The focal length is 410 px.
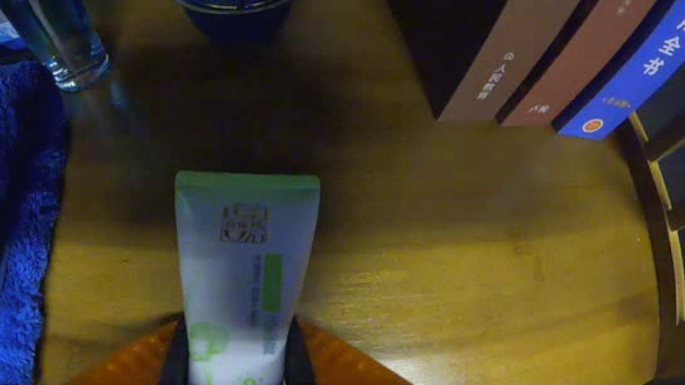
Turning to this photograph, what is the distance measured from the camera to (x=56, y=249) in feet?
0.49

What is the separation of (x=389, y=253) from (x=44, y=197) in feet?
0.51

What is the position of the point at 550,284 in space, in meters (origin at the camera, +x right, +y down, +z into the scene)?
(0.105, 0.052, 0.181)

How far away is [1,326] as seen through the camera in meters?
0.11

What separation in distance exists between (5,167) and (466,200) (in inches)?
7.87

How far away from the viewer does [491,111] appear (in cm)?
20.0

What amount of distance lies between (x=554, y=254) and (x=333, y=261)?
0.11 meters

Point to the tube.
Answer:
[242,289]

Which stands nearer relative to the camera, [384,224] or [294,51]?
[384,224]

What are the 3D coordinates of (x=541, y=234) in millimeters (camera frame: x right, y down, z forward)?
(101, 25, 190)

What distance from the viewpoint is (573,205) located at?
20.0 centimetres

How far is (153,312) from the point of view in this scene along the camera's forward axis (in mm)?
149

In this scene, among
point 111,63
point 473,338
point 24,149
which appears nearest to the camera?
point 24,149

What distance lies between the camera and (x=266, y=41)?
8.21 inches

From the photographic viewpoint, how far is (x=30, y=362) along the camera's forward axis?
12.0 centimetres

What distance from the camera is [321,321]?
6.29 inches

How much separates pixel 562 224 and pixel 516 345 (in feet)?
0.24

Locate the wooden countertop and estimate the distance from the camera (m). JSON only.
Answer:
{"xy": [469, 264], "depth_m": 0.179}

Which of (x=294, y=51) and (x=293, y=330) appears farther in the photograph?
(x=294, y=51)
